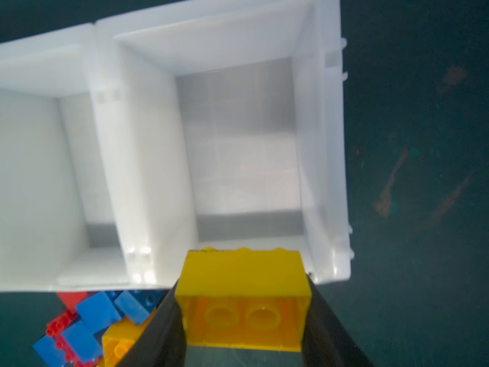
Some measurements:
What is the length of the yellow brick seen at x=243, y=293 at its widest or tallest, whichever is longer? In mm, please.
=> 46 mm.
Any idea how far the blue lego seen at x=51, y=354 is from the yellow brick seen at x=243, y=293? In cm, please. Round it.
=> 30 cm.
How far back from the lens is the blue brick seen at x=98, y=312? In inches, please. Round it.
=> 8 in.
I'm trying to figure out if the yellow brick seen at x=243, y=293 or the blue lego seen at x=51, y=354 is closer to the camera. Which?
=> The yellow brick.
